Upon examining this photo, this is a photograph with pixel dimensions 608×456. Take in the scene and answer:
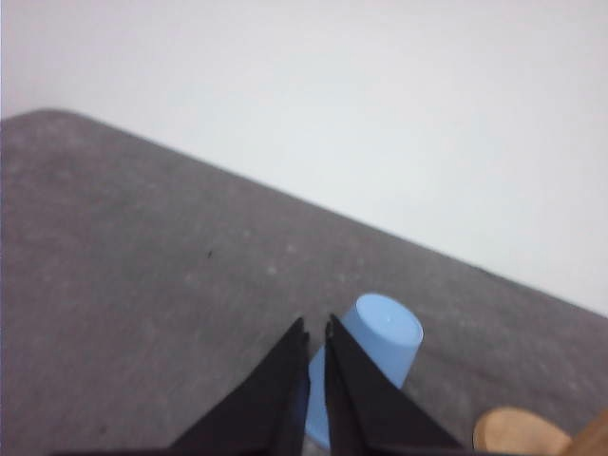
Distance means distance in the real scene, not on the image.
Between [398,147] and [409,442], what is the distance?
2.282ft

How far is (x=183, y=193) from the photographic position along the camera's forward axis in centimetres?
62.7

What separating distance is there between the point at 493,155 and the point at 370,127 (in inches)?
8.47

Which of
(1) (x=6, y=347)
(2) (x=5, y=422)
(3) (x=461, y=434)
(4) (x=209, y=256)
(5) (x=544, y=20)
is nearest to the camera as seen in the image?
(2) (x=5, y=422)

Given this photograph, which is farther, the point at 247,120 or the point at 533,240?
the point at 533,240

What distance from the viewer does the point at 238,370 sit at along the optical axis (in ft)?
1.248

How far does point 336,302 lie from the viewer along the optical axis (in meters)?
0.534

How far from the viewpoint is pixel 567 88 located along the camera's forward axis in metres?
0.683

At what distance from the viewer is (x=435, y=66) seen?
26.61 inches

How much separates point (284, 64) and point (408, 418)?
67.5 centimetres

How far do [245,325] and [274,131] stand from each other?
393mm

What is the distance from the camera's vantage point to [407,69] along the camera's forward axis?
680 mm

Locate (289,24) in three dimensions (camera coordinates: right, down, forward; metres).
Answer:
(-0.041, -0.308, 0.658)

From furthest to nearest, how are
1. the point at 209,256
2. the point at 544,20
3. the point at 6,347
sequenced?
the point at 544,20 → the point at 209,256 → the point at 6,347

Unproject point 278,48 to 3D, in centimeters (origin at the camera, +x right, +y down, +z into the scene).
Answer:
(-5.8, -27.7, 67.3)

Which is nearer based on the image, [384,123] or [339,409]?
[339,409]

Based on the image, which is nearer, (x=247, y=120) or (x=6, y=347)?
(x=6, y=347)

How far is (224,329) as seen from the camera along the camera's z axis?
0.418 m

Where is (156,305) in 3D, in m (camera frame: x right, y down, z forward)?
(-0.152, 0.074, 0.411)

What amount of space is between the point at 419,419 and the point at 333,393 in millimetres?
26

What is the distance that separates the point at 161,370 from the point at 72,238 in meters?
0.189

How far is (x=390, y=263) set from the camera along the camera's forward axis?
69.2cm

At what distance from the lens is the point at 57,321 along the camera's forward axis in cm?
35.2
